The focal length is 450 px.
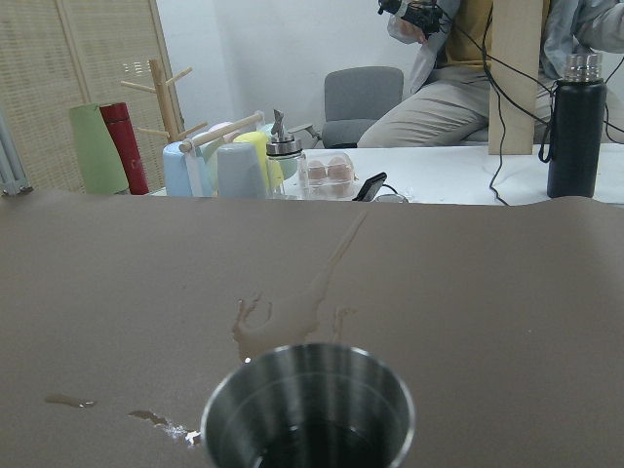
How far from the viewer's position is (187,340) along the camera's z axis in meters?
0.330

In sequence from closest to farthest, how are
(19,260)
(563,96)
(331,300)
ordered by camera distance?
1. (331,300)
2. (19,260)
3. (563,96)

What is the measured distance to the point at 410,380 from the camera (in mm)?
268

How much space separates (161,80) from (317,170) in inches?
14.82

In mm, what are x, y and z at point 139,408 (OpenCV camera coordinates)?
(-104, 103, 272)

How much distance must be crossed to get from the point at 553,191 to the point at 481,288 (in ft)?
1.678

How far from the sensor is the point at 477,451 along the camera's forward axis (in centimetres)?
21.9

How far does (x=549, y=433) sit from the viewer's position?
223 mm

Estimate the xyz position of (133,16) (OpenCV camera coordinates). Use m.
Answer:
(-0.656, -0.807, 1.654)

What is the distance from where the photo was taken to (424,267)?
390 millimetres

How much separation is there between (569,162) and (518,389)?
594mm

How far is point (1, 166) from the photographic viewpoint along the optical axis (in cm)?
74.2

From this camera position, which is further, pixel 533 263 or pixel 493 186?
pixel 493 186

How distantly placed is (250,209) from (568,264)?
0.360 m

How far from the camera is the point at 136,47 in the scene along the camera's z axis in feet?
5.505

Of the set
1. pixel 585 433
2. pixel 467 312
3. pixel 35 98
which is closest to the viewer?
pixel 585 433

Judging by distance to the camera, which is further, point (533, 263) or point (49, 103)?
point (49, 103)

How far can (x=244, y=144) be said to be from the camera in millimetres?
677

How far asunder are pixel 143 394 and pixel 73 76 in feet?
4.884

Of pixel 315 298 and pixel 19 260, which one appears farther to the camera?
pixel 19 260

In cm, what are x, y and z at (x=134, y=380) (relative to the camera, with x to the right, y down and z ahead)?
(-11.7, 9.4, 29.7)

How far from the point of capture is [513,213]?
0.473 m

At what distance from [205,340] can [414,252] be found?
204mm
